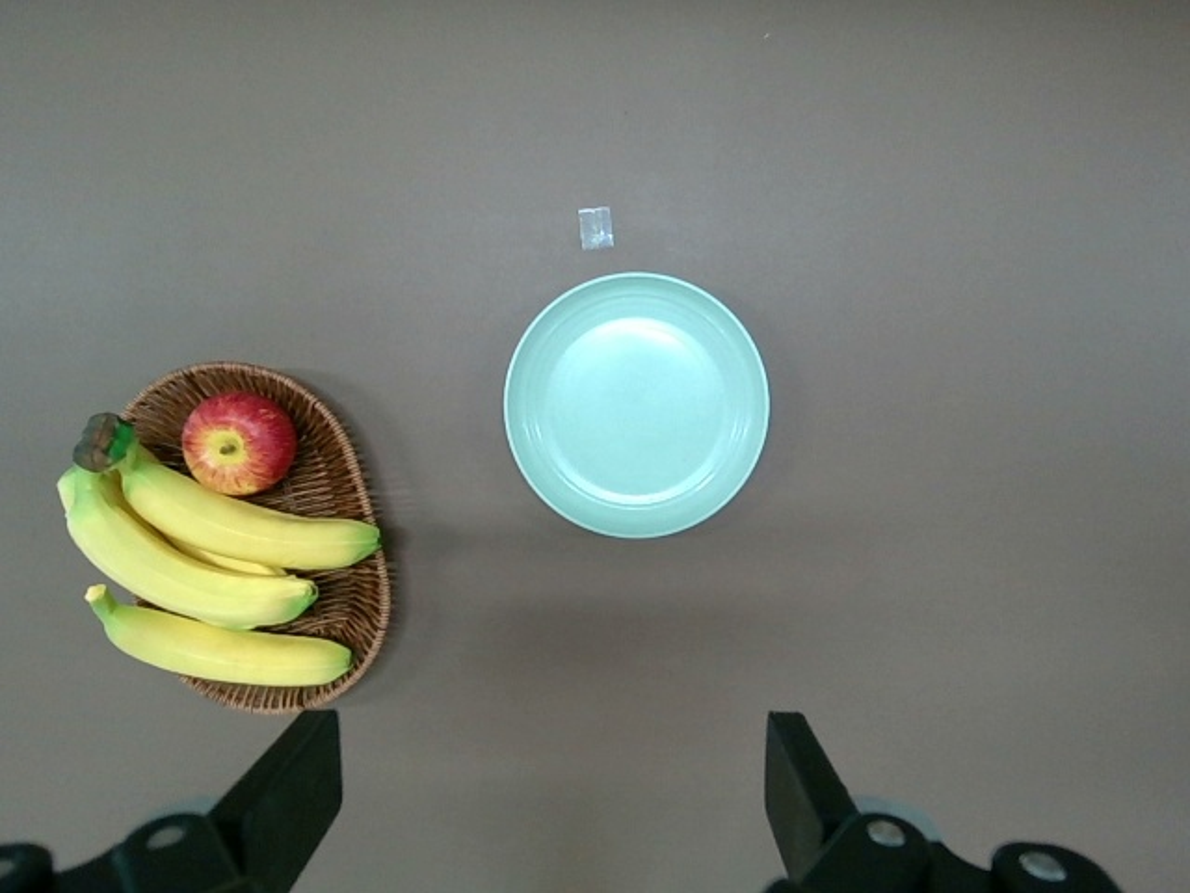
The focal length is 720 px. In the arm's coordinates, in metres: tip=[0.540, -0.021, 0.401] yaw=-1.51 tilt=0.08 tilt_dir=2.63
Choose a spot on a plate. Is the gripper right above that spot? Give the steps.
Plate: pixel (634, 386)
Going straight down, the gripper lands at: (609, 456)
Error right in the image ≈ 0.020 m
Error up in the image ≈ 0.054 m
Image right, in the arm's axes = (cos(yaw), sin(yaw)) = (cos(-1.51), sin(-1.51)) = (0.061, -0.998)
Image up, in the arm's axes = (-sin(yaw), cos(yaw)) = (0.998, 0.061)
Move = error right × image right + error up × image up = 0.020 × (0.061, -0.998) + 0.054 × (0.998, 0.061) = (0.055, -0.017) m
Target = tip + move = (0.540, -0.021) + (0.055, -0.017) = (0.595, -0.038) m
Length of the move = √(0.055² + (-0.017)²) = 0.058 m
Lined up (within 0.02 m)? 0.058 ≥ 0.02, so no
